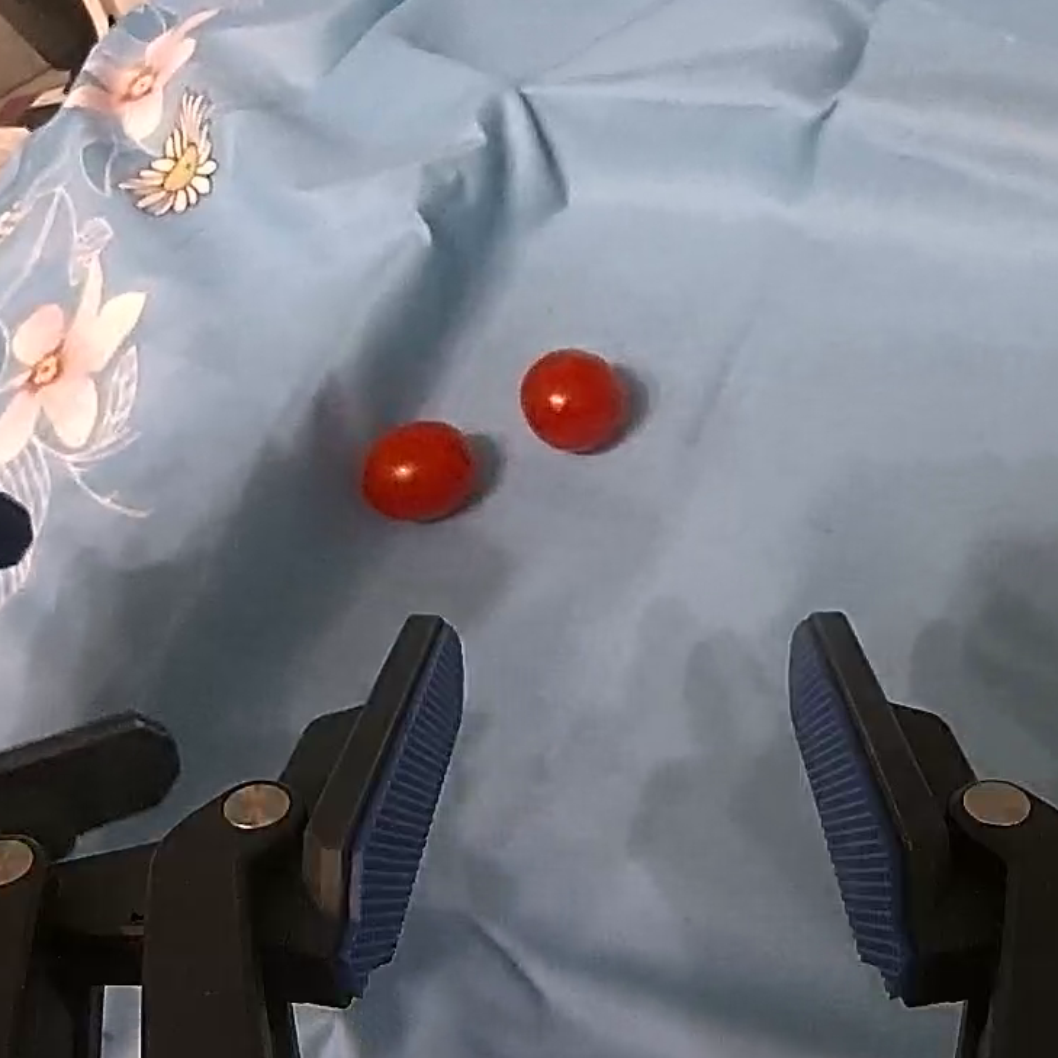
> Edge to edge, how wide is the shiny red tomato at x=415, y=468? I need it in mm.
30 millimetres
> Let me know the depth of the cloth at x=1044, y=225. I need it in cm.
24.6 centimetres
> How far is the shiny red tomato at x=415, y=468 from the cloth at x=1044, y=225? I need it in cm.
19.4 centimetres
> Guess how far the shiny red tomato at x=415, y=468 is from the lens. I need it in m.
0.223 metres
